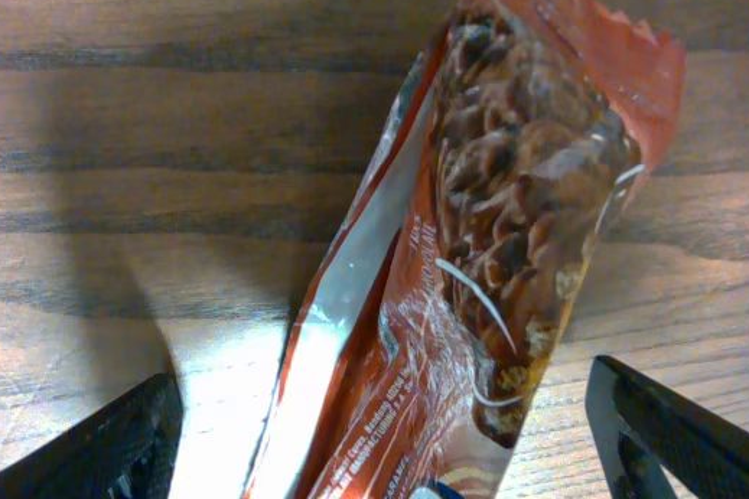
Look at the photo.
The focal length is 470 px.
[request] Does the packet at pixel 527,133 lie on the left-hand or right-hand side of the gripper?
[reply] Right, judging by the image.
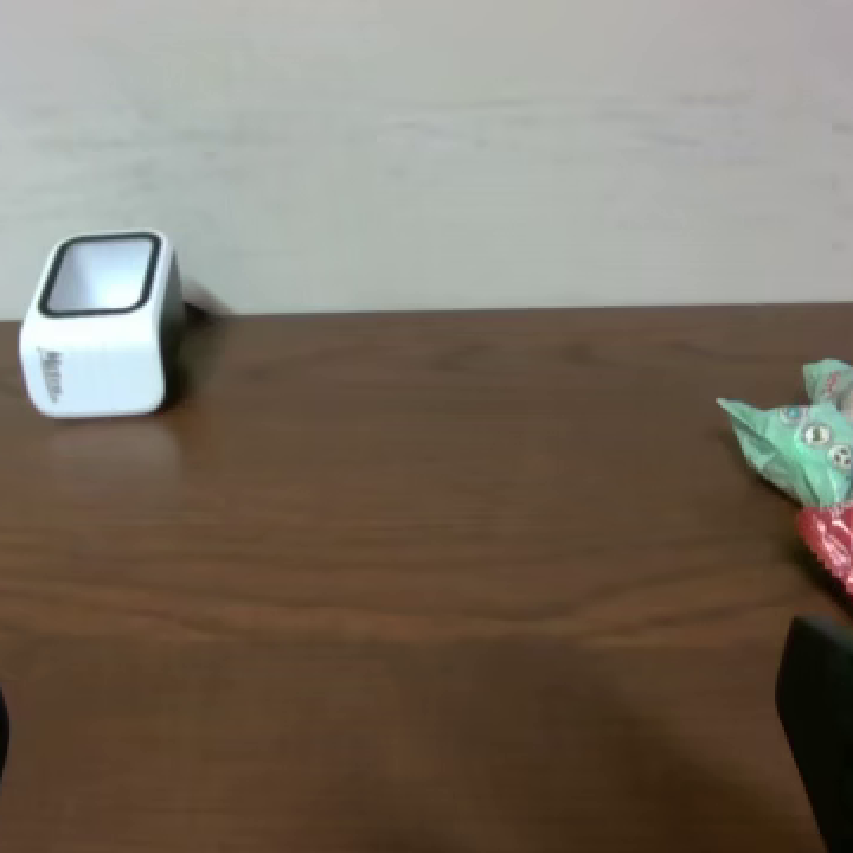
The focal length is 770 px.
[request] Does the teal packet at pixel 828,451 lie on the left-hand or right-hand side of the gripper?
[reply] Right, judging by the image.
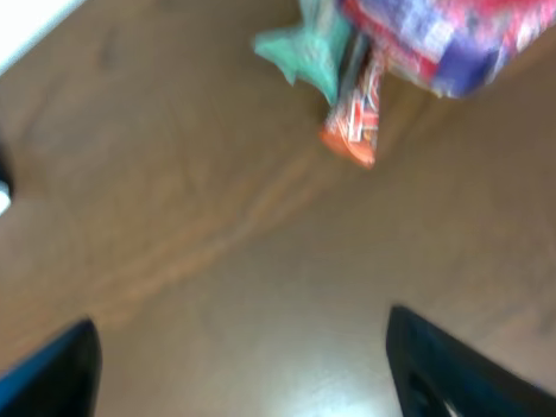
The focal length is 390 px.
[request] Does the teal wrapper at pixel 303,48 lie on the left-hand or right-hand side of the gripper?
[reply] Right, judging by the image.
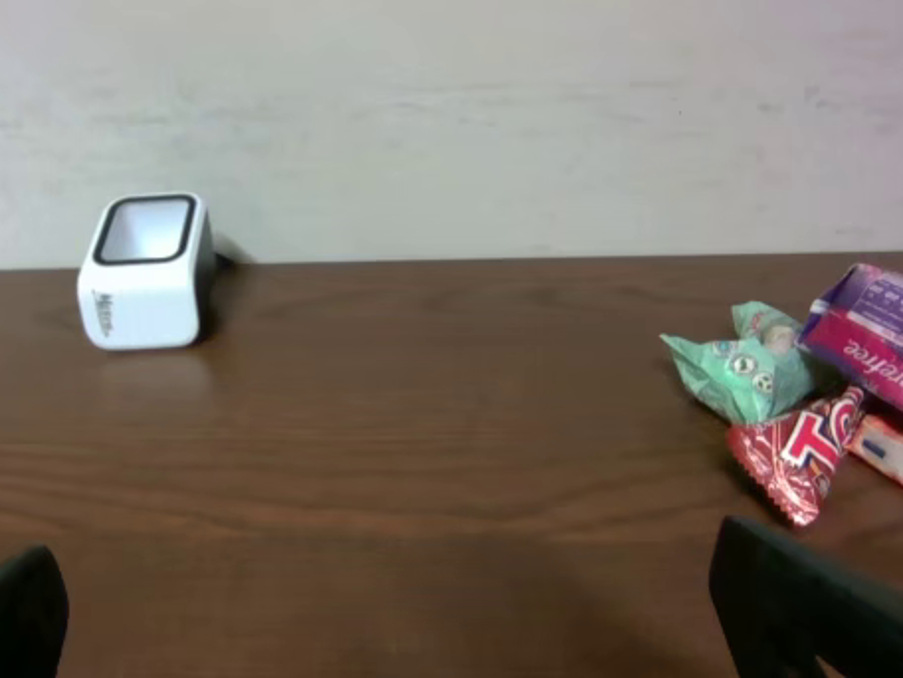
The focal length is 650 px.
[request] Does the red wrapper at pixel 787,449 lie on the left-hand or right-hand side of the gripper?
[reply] Right, judging by the image.
